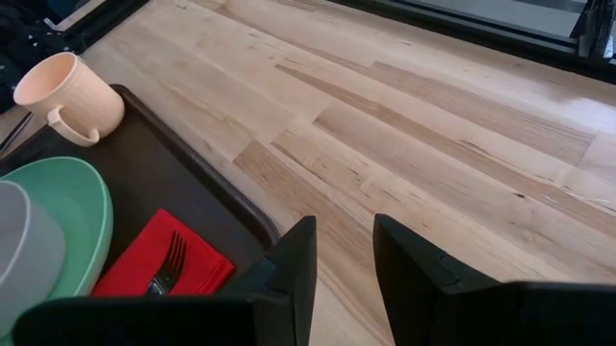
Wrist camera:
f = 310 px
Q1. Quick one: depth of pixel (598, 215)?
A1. That's 23.1 cm.

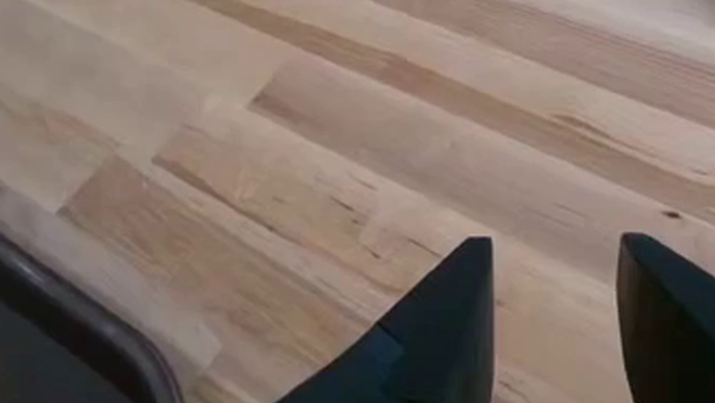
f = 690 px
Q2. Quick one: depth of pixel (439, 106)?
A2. That's 32.2 cm.

